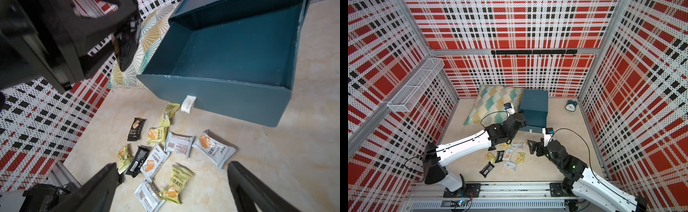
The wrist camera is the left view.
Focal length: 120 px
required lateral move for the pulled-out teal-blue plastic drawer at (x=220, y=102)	right
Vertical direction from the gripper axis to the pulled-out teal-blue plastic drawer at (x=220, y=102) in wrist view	up
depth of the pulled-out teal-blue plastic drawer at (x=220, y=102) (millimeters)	138
